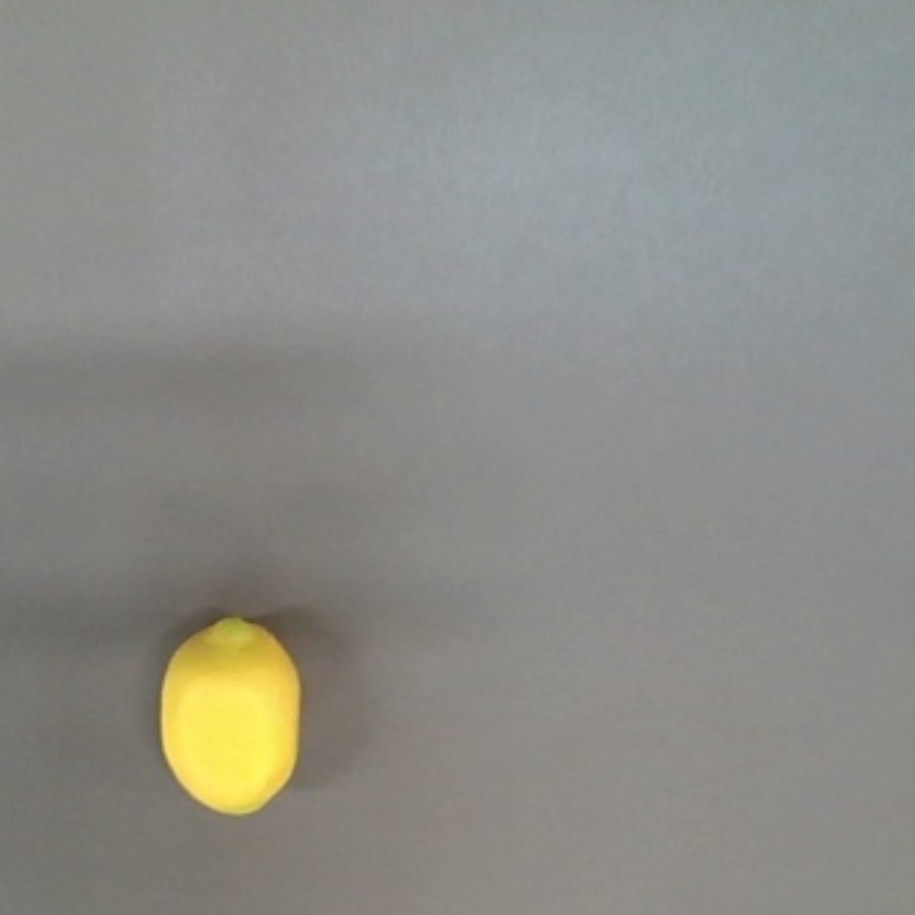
Planning a pinch grasp on the lemon located at (232, 713): how wide is it in m?
0.061 meters
Depth to the lemon located at (232, 713), please. Report lengths in m.
0.450 meters
Need to know how long the lemon located at (232, 713) is before moving on. Report lengths in m.
0.087 meters
